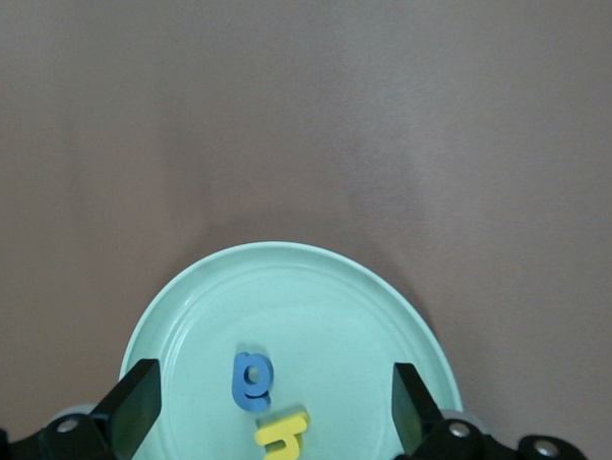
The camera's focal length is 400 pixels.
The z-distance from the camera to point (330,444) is 22.8 cm.
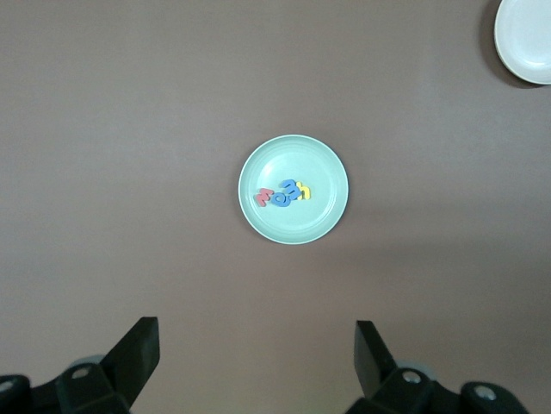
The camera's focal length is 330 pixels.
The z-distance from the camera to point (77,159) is 62.8 cm.
